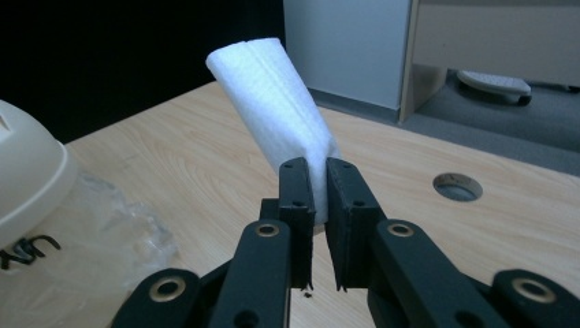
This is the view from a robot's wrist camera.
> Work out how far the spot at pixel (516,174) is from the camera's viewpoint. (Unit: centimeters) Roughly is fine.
approx. 33 centimeters
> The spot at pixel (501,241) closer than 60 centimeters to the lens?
yep
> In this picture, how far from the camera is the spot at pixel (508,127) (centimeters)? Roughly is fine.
approx. 140 centimeters
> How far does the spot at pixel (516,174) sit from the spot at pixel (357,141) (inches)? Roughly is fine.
approx. 7 inches
